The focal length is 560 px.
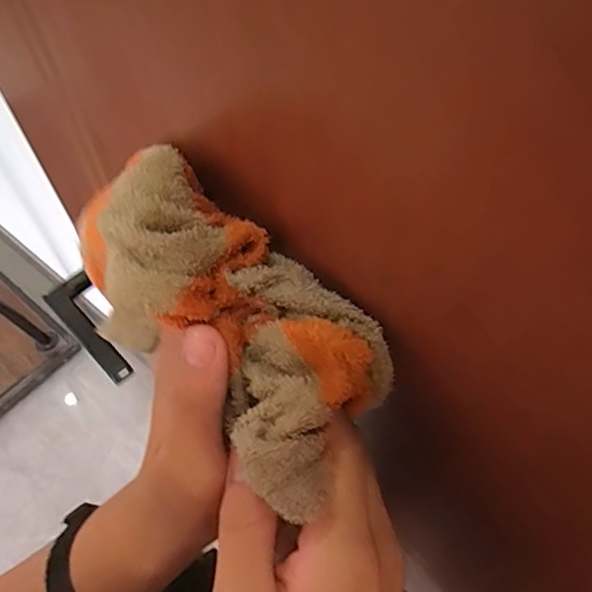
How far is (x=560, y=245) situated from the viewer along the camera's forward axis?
80.2 centimetres

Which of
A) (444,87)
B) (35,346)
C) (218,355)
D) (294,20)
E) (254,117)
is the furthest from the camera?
(35,346)

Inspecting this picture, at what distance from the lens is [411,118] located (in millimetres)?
730

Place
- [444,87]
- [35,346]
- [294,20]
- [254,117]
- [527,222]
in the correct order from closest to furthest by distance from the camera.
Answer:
[294,20] < [254,117] < [444,87] < [527,222] < [35,346]

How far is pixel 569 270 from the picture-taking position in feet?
2.639

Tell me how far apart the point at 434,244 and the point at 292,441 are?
2.224 feet

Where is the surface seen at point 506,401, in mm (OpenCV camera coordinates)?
(311, 156, 821)

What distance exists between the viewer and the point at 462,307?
834 millimetres

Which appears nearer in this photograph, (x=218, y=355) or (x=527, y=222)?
(x=218, y=355)

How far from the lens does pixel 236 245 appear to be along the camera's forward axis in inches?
8.51

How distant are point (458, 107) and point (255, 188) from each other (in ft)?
0.955

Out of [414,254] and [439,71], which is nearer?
[439,71]

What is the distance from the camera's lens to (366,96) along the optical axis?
690 millimetres

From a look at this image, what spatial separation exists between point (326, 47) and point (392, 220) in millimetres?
270

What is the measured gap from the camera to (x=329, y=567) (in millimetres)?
200

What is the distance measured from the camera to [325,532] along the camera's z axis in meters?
0.206

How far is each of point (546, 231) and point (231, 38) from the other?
52.3 cm

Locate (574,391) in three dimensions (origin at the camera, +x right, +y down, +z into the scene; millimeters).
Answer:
(397, 136, 791)

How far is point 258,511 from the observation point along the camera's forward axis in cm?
21.1

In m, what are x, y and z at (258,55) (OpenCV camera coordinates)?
(-0.039, -0.249, 0.576)

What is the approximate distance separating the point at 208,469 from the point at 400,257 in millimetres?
645

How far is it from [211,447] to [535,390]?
0.708 m

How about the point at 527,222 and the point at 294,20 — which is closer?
the point at 294,20
